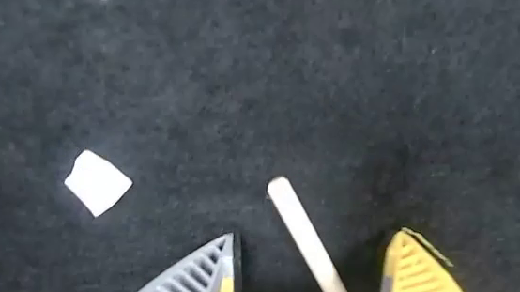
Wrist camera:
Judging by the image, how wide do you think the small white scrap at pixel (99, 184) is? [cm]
Around 1.5 cm, I'd say.
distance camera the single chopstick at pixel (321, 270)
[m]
Its depth is about 0.121 m.
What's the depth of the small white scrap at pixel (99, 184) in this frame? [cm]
The depth is 11.1 cm.
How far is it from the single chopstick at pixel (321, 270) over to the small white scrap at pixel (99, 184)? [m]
Roughly 0.065 m in a straight line.
